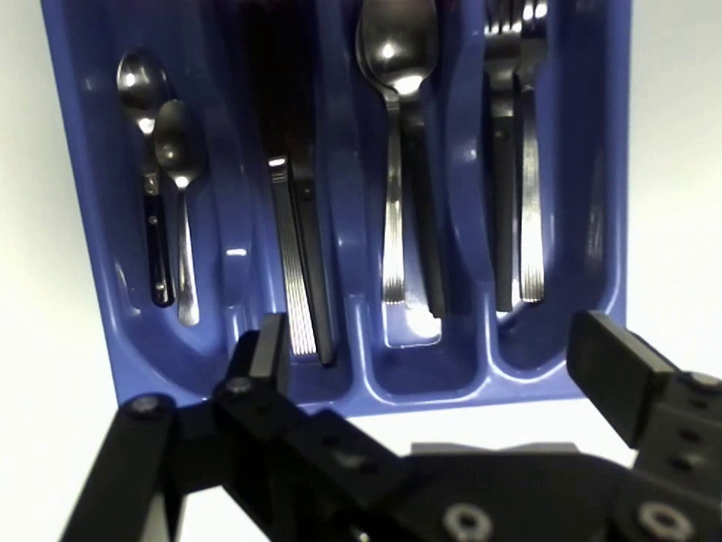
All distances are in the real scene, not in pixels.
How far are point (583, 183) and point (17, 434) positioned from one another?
39.2 cm

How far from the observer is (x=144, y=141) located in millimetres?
290

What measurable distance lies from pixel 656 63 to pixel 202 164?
0.261 metres

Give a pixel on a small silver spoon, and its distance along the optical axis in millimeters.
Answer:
(188, 257), 308 millimeters

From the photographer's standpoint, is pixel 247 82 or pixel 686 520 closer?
pixel 686 520

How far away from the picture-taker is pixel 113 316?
10.86 inches

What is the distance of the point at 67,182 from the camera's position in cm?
30.5

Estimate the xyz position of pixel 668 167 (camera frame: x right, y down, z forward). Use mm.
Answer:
(176, -60, 310)

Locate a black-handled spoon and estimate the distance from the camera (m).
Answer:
(426, 218), 0.302 m

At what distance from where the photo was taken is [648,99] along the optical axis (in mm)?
302

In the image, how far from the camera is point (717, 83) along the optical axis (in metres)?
0.300

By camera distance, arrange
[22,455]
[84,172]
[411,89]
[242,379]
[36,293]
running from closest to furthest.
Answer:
1. [242,379]
2. [84,172]
3. [411,89]
4. [36,293]
5. [22,455]

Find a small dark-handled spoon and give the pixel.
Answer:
(154, 240)

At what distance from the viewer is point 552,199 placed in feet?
0.997

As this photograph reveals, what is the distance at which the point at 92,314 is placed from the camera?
322mm

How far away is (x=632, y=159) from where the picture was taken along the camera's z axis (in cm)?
30.8

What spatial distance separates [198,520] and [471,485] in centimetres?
33.1

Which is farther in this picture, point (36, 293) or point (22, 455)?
point (22, 455)

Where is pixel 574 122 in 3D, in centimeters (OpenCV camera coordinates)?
(11.4, -8.0, 28.7)

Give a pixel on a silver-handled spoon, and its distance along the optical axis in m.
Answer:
[393, 226], 0.304 m

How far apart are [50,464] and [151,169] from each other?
0.220 meters
